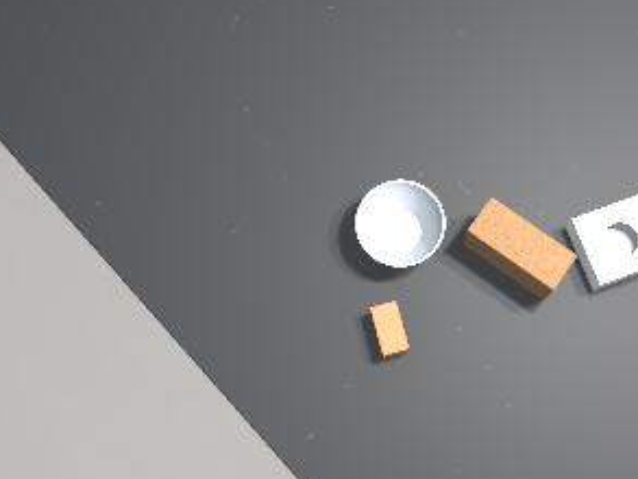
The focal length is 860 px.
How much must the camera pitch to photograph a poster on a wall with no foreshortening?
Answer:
roughly 75 degrees
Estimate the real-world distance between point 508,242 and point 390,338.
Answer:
roughly 165 millimeters
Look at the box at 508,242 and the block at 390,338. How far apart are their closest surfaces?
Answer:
roughly 105 millimeters
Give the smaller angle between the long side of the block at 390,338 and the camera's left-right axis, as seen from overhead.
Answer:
roughly 76 degrees
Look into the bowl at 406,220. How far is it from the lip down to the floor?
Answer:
roughly 40 millimeters
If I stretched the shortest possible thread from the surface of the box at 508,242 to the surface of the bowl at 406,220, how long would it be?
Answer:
roughly 24 millimeters
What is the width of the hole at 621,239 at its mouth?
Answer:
roughly 40 millimeters
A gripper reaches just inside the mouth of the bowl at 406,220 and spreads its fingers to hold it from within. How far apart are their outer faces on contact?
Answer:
roughly 95 millimeters
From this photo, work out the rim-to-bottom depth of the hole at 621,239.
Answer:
roughly 28 millimeters
